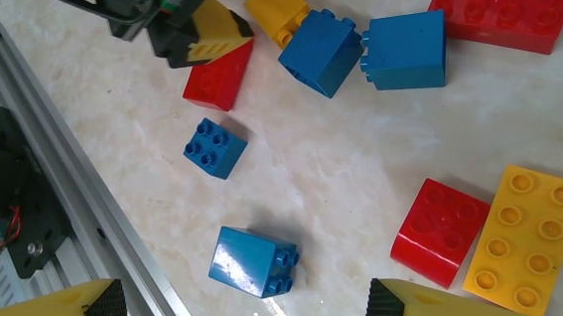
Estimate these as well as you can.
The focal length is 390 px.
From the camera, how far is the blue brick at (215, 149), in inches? 10.6 inches.
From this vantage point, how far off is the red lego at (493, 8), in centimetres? 20.3 centimetres.
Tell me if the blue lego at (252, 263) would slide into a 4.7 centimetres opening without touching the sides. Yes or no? Yes.
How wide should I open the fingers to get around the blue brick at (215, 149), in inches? 1.4 inches.
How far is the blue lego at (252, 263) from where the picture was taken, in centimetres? 22.2 centimetres.
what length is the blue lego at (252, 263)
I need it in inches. 1.8 inches.
